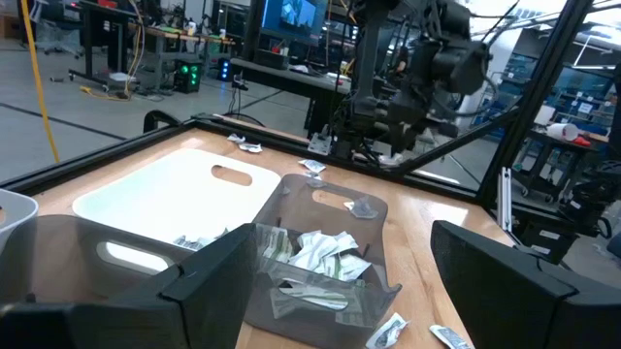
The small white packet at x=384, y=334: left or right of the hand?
Right.
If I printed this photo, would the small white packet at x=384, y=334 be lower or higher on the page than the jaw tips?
Lower.
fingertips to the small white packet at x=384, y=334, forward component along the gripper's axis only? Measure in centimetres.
13.7 centimetres.
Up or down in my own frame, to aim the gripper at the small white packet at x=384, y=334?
Down.
